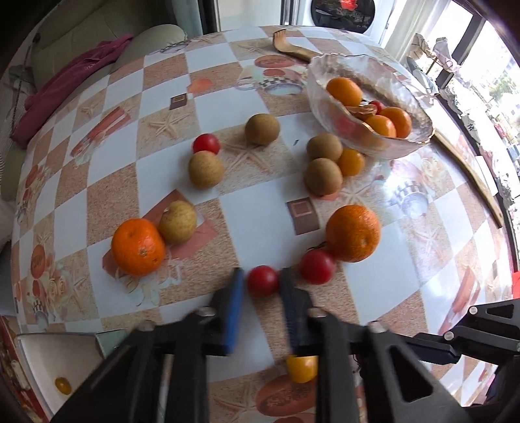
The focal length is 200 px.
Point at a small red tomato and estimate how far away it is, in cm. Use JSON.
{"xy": [262, 279], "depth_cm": 11.5}
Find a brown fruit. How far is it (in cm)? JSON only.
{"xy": [262, 127], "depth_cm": 13.8}
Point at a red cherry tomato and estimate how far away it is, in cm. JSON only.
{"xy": [206, 141], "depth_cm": 13.7}
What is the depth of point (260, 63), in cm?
19.7
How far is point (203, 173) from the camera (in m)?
0.13
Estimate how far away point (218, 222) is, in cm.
13.8
